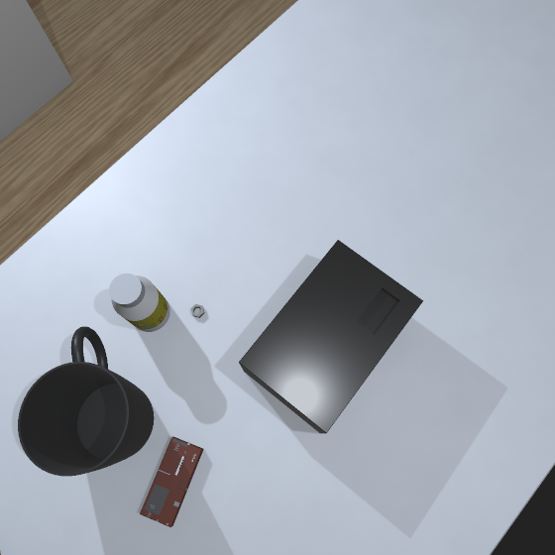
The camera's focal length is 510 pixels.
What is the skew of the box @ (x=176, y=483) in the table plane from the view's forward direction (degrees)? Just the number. 22
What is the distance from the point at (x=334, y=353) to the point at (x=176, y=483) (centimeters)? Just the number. 20.1
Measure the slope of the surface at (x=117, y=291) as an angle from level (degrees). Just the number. 0
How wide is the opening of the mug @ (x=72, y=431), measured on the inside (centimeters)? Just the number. 8.8
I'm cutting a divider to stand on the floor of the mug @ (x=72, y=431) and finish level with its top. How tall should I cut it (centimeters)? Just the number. 10.9
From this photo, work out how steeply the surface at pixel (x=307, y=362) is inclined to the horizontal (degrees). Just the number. 0
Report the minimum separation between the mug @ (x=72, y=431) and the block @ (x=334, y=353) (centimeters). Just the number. 9.6
